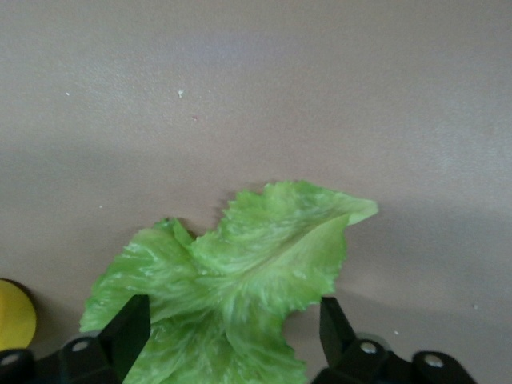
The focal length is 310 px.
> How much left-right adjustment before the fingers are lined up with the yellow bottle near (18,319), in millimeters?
115mm to the left
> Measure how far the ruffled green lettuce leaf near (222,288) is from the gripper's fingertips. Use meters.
0.017m
